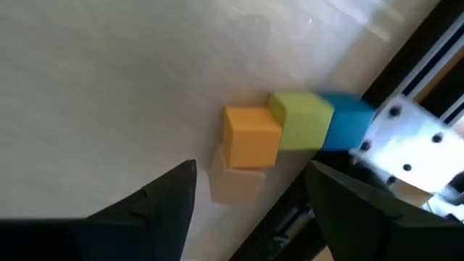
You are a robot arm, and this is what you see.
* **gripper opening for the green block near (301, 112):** 1.3 inches.
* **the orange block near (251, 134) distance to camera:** 5.3 inches.
